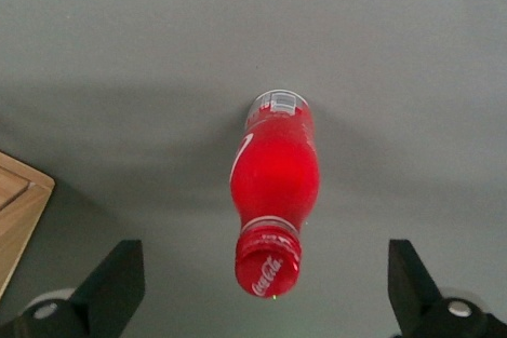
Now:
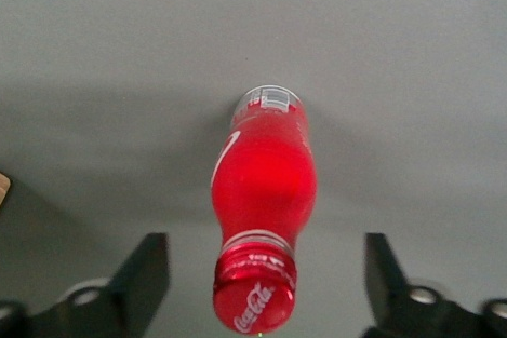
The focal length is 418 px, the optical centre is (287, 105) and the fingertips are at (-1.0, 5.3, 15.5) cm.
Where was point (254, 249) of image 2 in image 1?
[266, 230]
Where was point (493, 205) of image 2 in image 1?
[490, 191]
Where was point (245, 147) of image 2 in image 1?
[258, 147]
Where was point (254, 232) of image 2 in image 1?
[266, 218]
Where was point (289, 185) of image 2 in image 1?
[295, 178]
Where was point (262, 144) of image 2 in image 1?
[271, 144]
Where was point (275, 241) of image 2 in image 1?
[283, 224]
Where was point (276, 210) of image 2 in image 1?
[284, 199]
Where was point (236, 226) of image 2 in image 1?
[251, 213]
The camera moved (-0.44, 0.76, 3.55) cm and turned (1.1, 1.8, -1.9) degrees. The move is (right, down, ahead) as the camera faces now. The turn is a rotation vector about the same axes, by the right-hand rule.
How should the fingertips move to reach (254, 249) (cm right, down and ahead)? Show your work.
In image 1: (266, 230)
Lens distortion: small
Corrected for the turn = (266, 230) rotated by (-1.1, -1.8, 1.9) degrees = (248, 238)
Parallax in y = 238 - 249 = -11 px
Pixels from centre = 238 - 105 = 133 px
Depth = (focal length * move down - pixels from centre * move ahead) / parallax = (418 * 0.76 - 133 * 3.55) / (-11) = (317.68 - 472.15) / (-11) = -154.47 / (-11) = 14.0 cm
Right of the camera = (x - centre x) * depth / focal length = (254 - 287) * 14.0 / 418 = -1.1 cm
Down from the camera = (y - centre y) * depth / focal length = (249 - 105) * 14.0 / 418 = 4.8 cm
From the fingertips = (right, down, depth) - fingertips = (-1.1, 4.8, 14.0) - (-1.0, 5.3, 15.5) = (-0.1, -0.5, -1.5) cm
Between the fingers? yes
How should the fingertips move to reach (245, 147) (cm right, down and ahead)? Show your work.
In image 1: (258, 147)
Lens distortion: small
Corrected for the turn = (258, 147) rotated by (-1.1, -1.8, 1.9) degrees = (243, 154)
Parallax in y = 154 - 147 = 7 px, too small to triangulate
Depth by eye ≈ 18.5 cm
Right of the camera = (x - centre x) * depth / focal length = (245 - 287) * 18.5 / 418 = -1.9 cm
Down from the camera = (y - centre y) * depth / focal length = (147 - 105) * 18.5 / 418 = 1.9 cm
From the fingertips = (right, down, depth) - fingertips = (-1.9, 1.9, 18.5) - (-1.0, 5.3, 15.5) = (-0.9, -3.4, 3.0) cm
Between the fingers? no
